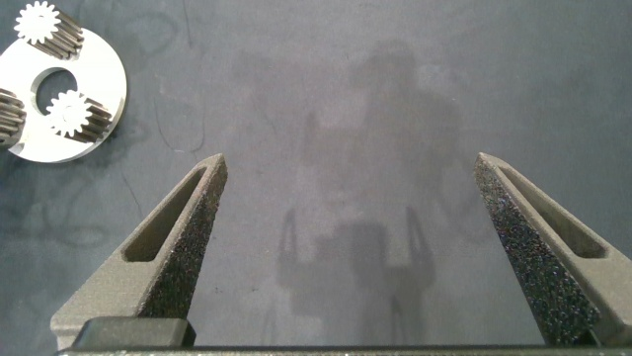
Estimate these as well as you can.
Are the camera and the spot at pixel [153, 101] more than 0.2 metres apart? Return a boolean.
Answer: True
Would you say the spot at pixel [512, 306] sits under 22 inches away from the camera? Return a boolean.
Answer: True
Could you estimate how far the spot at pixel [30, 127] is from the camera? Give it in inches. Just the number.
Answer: 12.2
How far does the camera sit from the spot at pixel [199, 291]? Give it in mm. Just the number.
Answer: 285
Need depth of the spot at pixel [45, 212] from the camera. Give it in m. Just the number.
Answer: 0.307
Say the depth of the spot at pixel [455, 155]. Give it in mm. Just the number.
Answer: 283
